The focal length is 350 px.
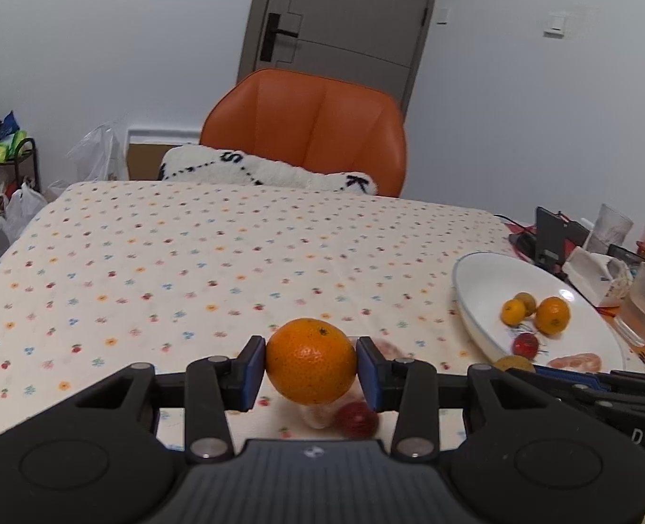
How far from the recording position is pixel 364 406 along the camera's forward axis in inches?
7.33

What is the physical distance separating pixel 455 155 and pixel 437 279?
1214mm

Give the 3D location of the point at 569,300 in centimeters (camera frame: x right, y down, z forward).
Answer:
(28.3, 4.4, 33.0)

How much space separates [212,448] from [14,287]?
275 millimetres

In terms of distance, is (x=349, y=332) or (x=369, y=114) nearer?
(x=349, y=332)

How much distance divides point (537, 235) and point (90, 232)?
585 mm

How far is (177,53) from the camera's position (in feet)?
4.161

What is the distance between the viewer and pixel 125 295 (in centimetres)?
24.1

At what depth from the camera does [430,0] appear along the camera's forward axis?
1.382 m

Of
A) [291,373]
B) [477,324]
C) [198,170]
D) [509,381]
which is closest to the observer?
[509,381]

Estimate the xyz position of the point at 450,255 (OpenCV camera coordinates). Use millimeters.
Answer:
(159, -8, 419)

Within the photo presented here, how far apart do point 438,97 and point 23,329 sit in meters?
1.710

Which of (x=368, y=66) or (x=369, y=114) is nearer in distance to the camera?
(x=369, y=114)

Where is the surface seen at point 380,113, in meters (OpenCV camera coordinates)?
(0.132, -0.335, 0.740)

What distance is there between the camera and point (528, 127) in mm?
1007

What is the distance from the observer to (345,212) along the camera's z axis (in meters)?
0.465

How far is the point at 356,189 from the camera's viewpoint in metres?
0.711

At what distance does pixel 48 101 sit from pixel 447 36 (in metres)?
1.922

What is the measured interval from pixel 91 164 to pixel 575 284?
159.9 centimetres

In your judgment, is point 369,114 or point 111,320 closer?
point 111,320

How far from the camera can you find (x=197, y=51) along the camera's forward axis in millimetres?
1293

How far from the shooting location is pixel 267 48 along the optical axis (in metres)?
1.366

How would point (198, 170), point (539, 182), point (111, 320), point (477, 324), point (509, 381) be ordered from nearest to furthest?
point (509, 381)
point (111, 320)
point (477, 324)
point (198, 170)
point (539, 182)
